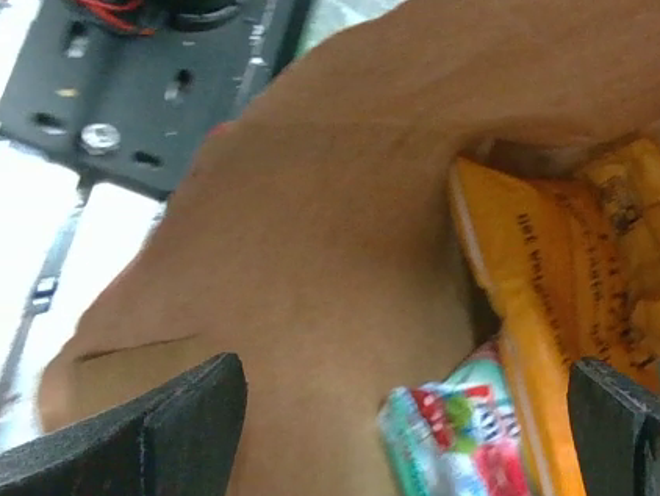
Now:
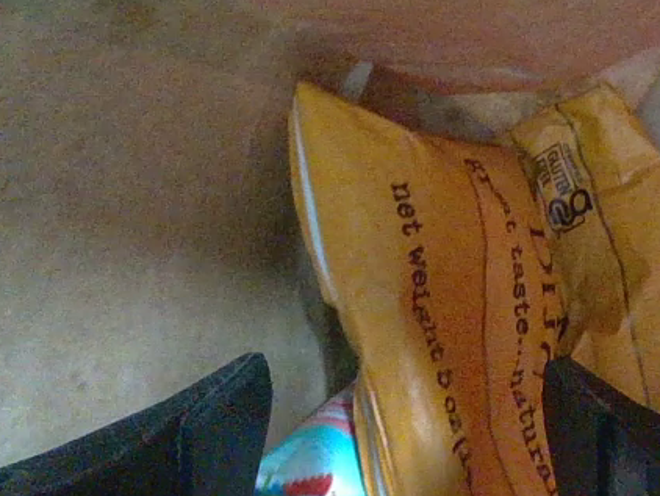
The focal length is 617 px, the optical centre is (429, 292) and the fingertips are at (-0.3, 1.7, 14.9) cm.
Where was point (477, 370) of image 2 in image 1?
[573, 321]
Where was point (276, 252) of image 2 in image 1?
[438, 256]
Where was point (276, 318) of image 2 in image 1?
[440, 296]
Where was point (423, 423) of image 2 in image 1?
[543, 351]
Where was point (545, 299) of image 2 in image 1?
[611, 279]
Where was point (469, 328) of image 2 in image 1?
[567, 297]
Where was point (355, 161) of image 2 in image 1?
[495, 204]
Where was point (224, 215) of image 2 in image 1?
[411, 237]
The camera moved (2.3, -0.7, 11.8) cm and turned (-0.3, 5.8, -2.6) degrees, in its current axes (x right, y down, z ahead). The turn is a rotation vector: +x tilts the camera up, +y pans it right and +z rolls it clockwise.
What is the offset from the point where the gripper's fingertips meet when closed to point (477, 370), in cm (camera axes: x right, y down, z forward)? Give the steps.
Match in image 1: (573, 321)
Lens distortion: small
Without the rotation = (573, 321) rotated by (0.3, -5.8, 2.6) degrees = (507, 322)
Shift in y = 322 − 370 = -48 px
Pixels from centre = 322 − 292 = 30 px
Depth = (focal length × move down − pixels from centre × move ahead) ÷ shift = (617 × (-0.7) − 30 × 11.8) ÷ (-48) = (-431.9 − 354) ÷ (-48) = -785.9 ÷ (-48) = 16.4 cm
Right of the camera = (x − centre x) × depth ÷ focal length = (477 − 429) × 16.4 ÷ 617 = 1.3 cm
Down from the camera = (y − centre y) × depth ÷ focal length = (370 − 292) × 16.4 ÷ 617 = 2.1 cm
From the fingertips = (right, down, depth) − fingertips = (1.3, 2.1, 16.4) − (-0.3, 1.7, 14.9) = (1.6, 0.4, 1.5) cm
Between the fingers? maybe
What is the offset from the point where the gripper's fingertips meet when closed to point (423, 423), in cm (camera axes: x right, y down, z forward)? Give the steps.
Match in image 1: (543, 351)
Lens distortion: small
Without the rotation = (543, 351) rotated by (0.3, -5.8, 2.6) degrees = (477, 351)
Shift in y = 351 − 423 = -72 px
Pixels from centre = 351 − 292 = 59 px
Depth = (focal length × move down − pixels from centre × move ahead) ÷ shift = (617 × (-0.7) − 59 × 11.8) ÷ (-72) = (-431.9 − 696.2) ÷ (-72) = -1128.1 ÷ (-72) = 15.7 cm
Right of the camera = (x − centre x) × depth ÷ focal length = (423 − 429) × 15.7 ÷ 617 = -0.2 cm
Down from the camera = (y − centre y) × depth ÷ focal length = (423 − 292) × 15.7 ÷ 617 = 3.3 cm
From the fingertips = (right, down, depth) − fingertips = (-0.2, 3.3, 15.7) − (-0.3, 1.7, 14.9) = (0.1, 1.6, 0.8) cm
Between the fingers? maybe
